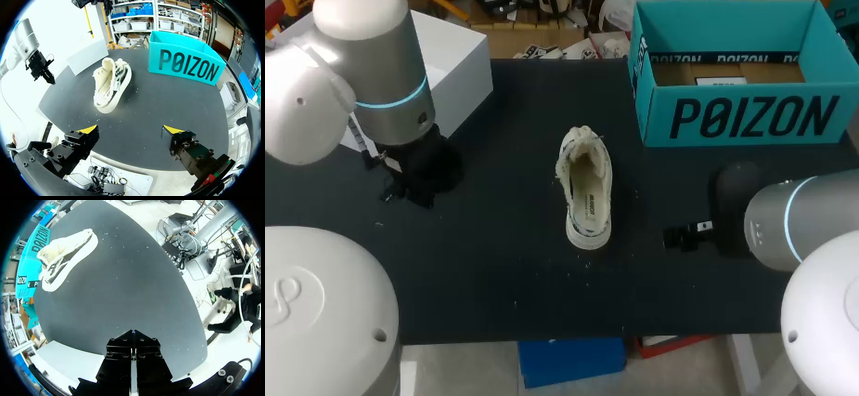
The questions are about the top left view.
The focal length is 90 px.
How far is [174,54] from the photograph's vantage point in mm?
280

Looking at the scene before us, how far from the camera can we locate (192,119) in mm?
237

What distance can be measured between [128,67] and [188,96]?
287mm

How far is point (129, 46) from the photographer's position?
218.1cm

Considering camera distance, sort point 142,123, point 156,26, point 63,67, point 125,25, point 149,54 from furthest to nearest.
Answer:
point 125,25 → point 156,26 → point 63,67 → point 149,54 → point 142,123

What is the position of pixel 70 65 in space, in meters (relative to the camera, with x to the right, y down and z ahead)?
(-0.379, -0.196, 0.417)

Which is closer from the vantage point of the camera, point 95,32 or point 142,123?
point 142,123

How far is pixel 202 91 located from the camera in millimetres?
297

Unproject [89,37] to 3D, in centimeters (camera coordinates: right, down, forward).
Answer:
(-89.3, -128.9, 140.3)

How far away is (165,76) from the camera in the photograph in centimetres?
37.3

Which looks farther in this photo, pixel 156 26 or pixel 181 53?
pixel 156 26

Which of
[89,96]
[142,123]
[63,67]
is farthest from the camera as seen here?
[63,67]

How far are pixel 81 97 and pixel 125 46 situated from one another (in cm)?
240.2

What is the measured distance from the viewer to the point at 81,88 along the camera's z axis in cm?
39.6

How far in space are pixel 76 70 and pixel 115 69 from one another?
355 mm

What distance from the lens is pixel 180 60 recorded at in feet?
0.96

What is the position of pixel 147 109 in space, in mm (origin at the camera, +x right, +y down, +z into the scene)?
(58, 42, 287)

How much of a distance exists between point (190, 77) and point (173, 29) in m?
1.98

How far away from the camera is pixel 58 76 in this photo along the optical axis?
0.55 m

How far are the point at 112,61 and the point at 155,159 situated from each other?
1.071ft

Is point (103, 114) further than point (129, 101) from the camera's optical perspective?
No

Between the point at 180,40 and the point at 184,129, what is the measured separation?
0.54 metres

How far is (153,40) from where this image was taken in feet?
1.39
